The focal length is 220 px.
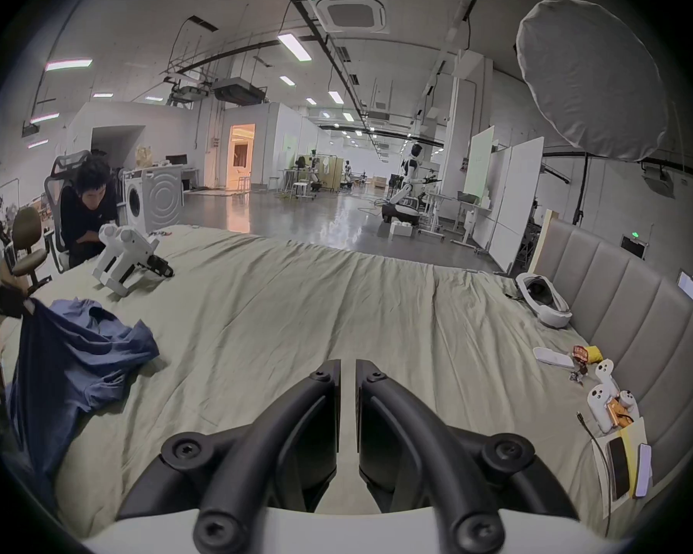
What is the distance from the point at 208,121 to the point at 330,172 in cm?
437.4

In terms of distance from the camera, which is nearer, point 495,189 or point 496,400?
point 496,400

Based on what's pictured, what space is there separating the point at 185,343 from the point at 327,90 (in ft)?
25.152

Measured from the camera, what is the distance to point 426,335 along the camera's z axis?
0.466 metres

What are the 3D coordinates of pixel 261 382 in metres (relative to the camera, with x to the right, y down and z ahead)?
(-0.135, 0.167, 0.305)

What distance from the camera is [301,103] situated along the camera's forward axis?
5.661 metres

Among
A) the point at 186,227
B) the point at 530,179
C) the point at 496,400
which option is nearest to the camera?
the point at 496,400

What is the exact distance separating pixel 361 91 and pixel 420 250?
246.25 inches

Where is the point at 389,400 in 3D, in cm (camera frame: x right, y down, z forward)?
(1.6, 4.6, 7.3)

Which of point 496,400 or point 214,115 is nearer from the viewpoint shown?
point 496,400

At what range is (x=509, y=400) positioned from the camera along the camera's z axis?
298 millimetres

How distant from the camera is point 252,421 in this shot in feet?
0.798

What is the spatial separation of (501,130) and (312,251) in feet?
21.872

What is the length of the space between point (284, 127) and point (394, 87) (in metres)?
3.726

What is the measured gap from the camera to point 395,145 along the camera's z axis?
574.1 cm

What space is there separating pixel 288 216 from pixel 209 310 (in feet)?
11.602

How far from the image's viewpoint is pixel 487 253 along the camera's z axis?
3.051 metres

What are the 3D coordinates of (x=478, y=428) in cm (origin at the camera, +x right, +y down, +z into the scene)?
(21.0, 24.5, 25.5)

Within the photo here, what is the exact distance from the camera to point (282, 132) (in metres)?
5.718

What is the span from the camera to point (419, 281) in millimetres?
718

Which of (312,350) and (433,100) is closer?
(312,350)

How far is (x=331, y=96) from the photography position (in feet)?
17.662

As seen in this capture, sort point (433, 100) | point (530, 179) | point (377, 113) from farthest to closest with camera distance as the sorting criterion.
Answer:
point (377, 113) → point (433, 100) → point (530, 179)
